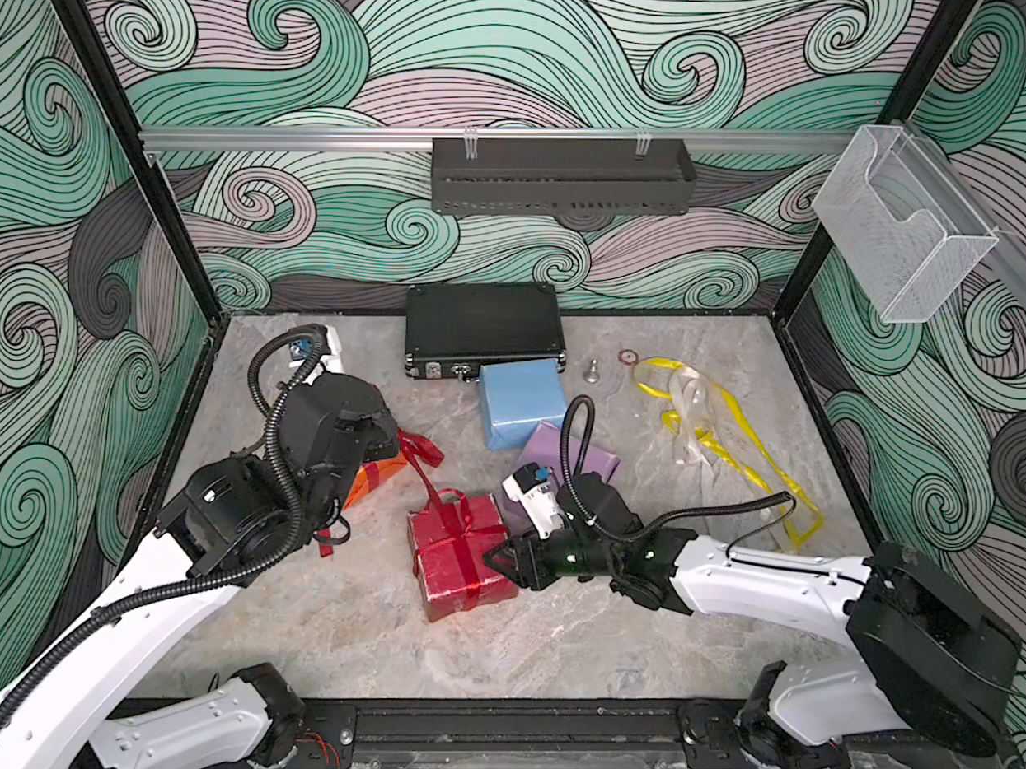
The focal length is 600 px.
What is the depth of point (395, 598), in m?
0.867
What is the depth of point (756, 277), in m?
1.227
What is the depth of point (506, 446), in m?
1.008
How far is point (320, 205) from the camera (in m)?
1.095
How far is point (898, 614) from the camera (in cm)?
43.8
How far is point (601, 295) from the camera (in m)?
1.251
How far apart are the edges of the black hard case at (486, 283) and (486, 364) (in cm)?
20.2
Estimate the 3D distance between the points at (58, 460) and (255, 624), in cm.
35.3
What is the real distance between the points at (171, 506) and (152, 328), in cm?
73.4
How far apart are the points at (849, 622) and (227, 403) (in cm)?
97.8
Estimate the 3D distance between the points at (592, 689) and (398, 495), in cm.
39.8
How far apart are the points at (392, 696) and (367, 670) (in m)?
0.047
